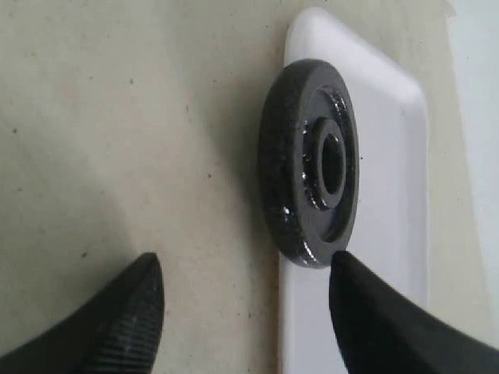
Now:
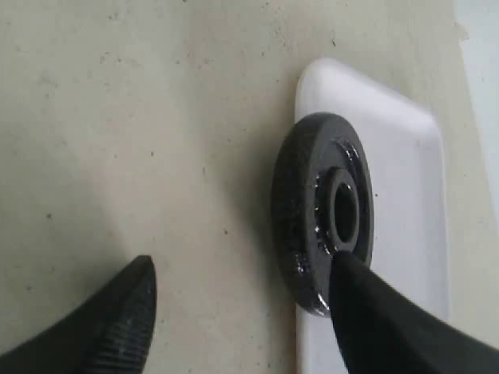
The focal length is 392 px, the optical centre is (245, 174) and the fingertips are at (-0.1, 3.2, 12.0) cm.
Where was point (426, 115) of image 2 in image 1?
[413, 83]
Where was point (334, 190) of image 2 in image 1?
[322, 140]
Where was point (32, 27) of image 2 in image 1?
out of view
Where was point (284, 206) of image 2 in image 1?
[271, 149]
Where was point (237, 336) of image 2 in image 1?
[218, 283]
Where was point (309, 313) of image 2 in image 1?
[293, 263]
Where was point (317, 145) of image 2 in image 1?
[306, 90]
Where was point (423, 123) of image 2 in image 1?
[410, 91]
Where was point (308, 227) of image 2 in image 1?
[295, 169]
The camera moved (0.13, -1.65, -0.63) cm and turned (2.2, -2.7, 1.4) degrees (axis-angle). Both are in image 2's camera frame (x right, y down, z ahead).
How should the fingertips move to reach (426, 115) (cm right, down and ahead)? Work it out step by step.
In image 1: (413, 83)
Lens distortion: small
Without the rotation = (413, 83) rotated by (-2.2, 2.7, -1.4) degrees = (432, 93)
Parallax in y = 93 − 115 = -22 px
Pixels from centre = 93 − 174 = -81 px
Depth = (focal length × move down − pixels from centre × move ahead) ÷ parallax = (392 × (-1.65) − (-81) × (-0.63)) ÷ (-22) = (-646.8 − 51.03) ÷ (-22) = -697.83 ÷ (-22) = 31.7 cm
Right of the camera = (x − centre x) × depth ÷ focal length = (426 − 245) × 31.7 ÷ 392 = 14.6 cm
Down from the camera = (y − centre y) × depth ÷ focal length = (115 − 174) × 31.7 ÷ 392 = -4.8 cm
Offset = (right, down, depth) − fingertips = (14.6, -4.8, 31.7) − (-0.1, 3.2, 12.0) = (14.7, -8.0, 19.7) cm
Between the fingers? no
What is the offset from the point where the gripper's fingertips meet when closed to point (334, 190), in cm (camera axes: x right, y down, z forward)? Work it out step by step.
In image 1: (322, 140)
Lens distortion: small
Without the rotation = (322, 140) rotated by (-2.2, 2.7, -1.4) degrees = (340, 153)
Parallax in y = 153 − 190 = -37 px
Pixels from centre = 153 − 174 = -21 px
Depth = (focal length × move down − pixels from centre × move ahead) ÷ parallax = (392 × (-1.65) − (-21) × (-0.63)) ÷ (-37) = (-646.8 − 13.23) ÷ (-37) = -660.03 ÷ (-37) = 17.8 cm
Right of the camera = (x − centre x) × depth ÷ focal length = (334 − 245) × 17.8 ÷ 392 = 4.0 cm
Down from the camera = (y − centre y) × depth ÷ focal length = (190 − 174) × 17.8 ÷ 392 = 0.7 cm
Offset = (right, down, depth) − fingertips = (4.0, 0.7, 17.8) − (-0.1, 3.2, 12.0) = (4.1, -2.5, 5.8) cm
Between the fingers? no
